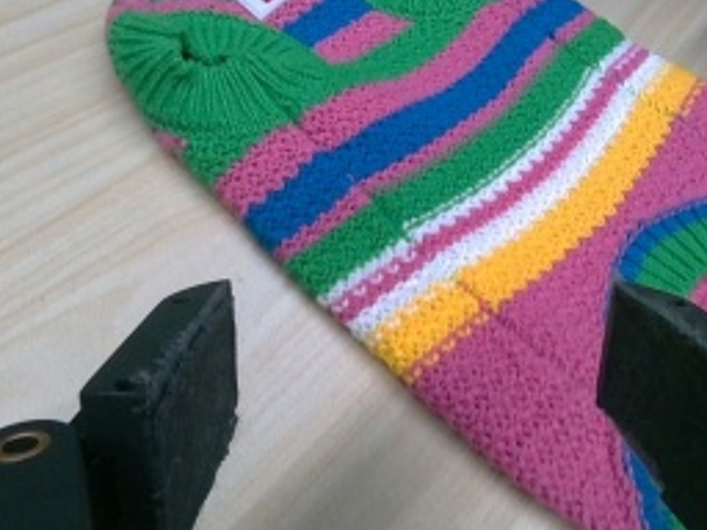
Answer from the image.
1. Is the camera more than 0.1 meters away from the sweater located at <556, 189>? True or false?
true
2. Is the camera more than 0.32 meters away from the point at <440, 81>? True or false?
false
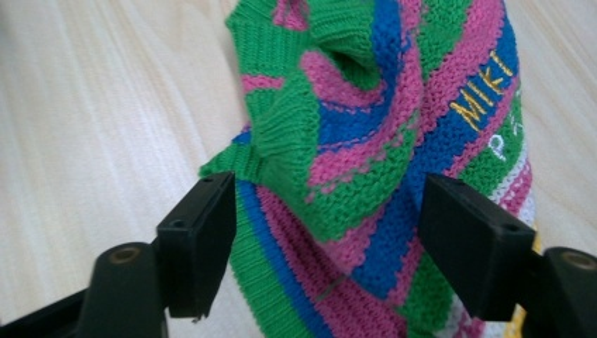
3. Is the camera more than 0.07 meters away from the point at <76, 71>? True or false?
true
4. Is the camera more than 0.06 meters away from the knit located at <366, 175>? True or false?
true
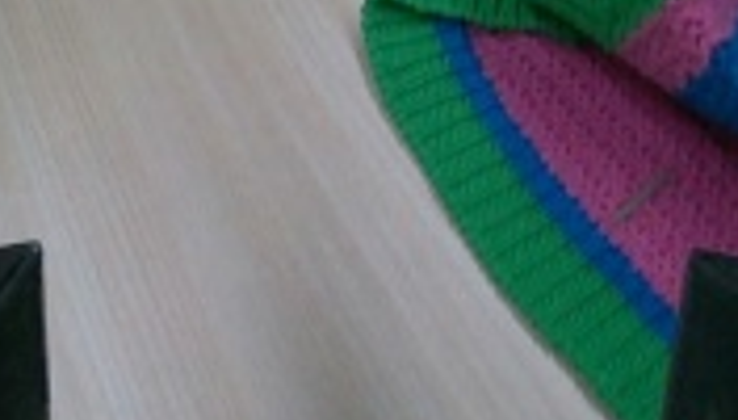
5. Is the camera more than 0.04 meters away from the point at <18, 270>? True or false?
true
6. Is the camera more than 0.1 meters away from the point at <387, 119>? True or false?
true
